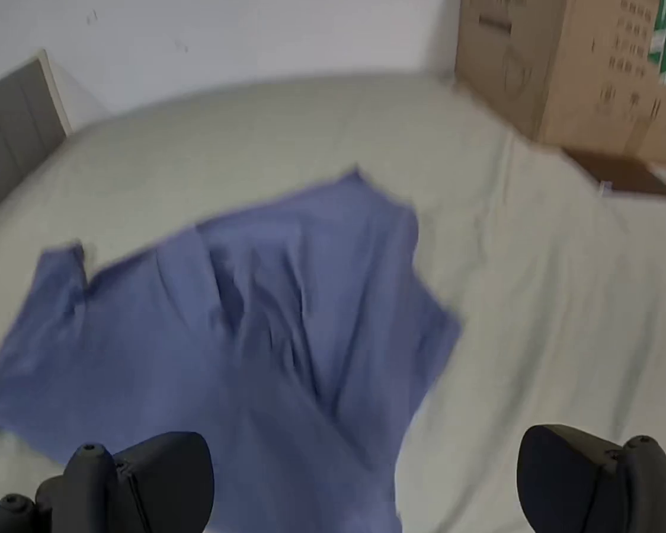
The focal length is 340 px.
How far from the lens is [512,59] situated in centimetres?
59.3

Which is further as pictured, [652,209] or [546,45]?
[546,45]

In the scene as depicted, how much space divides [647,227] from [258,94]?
925 mm

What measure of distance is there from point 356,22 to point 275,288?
3.253ft

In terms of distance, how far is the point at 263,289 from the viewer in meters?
0.340

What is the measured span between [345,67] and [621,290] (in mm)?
1015

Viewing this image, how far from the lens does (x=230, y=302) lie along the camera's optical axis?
0.330 m

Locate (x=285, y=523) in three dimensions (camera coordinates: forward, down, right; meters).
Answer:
(0.187, 0.175, -0.037)

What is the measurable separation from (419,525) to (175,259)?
36.0cm

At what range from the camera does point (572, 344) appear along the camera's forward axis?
270 millimetres

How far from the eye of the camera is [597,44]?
1.310 feet

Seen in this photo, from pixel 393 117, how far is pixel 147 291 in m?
0.555

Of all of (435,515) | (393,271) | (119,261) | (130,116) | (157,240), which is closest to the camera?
(435,515)

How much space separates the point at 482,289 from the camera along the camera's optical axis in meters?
0.328

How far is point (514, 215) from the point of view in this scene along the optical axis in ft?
1.338

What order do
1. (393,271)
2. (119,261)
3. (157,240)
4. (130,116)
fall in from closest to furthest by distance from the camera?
(393,271)
(119,261)
(157,240)
(130,116)

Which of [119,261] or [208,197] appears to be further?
[208,197]

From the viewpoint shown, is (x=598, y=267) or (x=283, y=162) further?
(x=283, y=162)

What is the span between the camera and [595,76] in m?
0.446

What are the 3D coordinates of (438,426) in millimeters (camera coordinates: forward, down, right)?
(238, 127, 81)

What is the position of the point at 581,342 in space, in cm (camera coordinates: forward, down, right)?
(26.9, 7.6, 24.7)

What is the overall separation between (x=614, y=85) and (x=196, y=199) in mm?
803

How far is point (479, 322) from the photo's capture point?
0.301 meters
